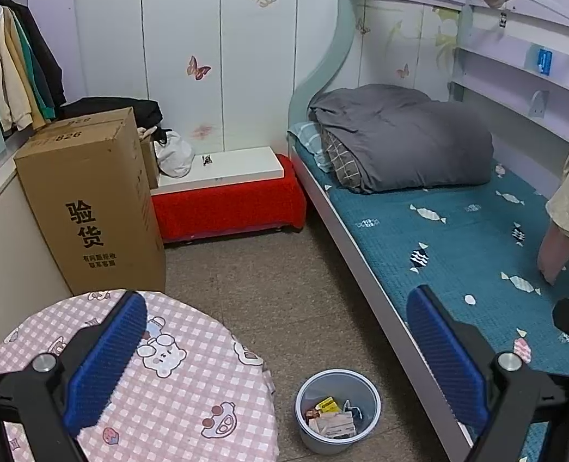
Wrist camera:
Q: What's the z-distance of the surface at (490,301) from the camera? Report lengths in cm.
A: 93.1 centimeters
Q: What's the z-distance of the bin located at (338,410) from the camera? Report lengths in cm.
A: 100.8 centimeters
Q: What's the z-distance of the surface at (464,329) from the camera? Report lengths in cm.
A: 9.5 centimeters
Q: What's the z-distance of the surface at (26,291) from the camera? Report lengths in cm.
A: 94.8 centimeters
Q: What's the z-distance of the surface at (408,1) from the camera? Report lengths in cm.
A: 152.4 centimeters
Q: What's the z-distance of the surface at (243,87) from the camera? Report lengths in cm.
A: 166.5 centimeters
